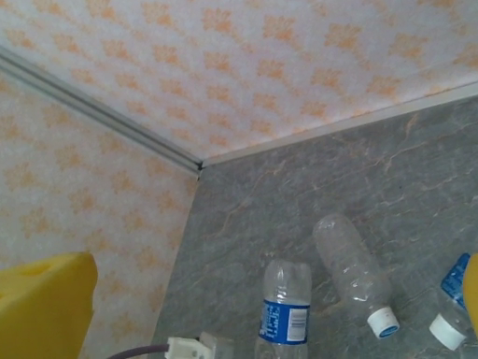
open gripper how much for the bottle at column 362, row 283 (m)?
around 0.061 metres
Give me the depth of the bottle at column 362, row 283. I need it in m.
around 0.441 metres
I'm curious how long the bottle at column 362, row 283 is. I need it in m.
around 0.162 metres
